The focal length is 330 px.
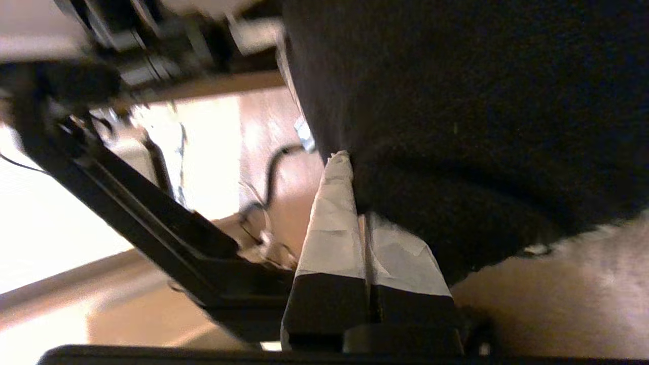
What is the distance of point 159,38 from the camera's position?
0.382m

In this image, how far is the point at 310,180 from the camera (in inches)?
43.70

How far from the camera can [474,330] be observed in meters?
0.638

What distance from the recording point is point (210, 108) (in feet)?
5.786

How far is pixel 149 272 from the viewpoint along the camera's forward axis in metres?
1.547
